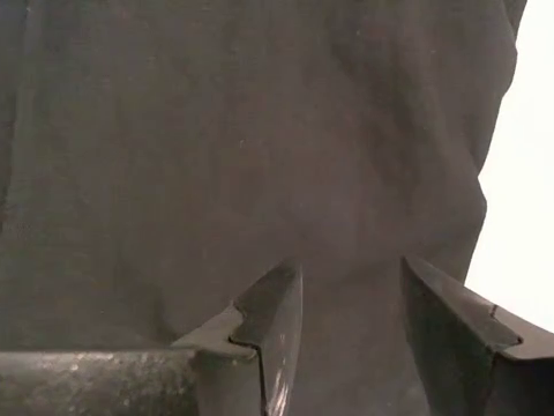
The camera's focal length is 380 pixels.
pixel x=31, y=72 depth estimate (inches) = 6
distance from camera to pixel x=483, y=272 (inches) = 7
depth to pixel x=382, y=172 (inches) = 7
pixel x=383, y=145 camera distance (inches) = 7
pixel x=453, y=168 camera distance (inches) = 6
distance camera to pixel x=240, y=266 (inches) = 7
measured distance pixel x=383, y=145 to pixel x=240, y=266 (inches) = 3
